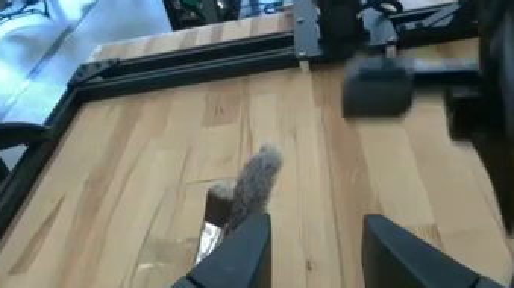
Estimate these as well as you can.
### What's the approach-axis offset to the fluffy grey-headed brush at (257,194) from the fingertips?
Approximately 152 millimeters

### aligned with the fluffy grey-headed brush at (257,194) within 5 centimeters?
Nope

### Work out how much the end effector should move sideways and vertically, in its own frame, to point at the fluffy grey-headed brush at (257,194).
20 millimeters left, then 59 millimeters down

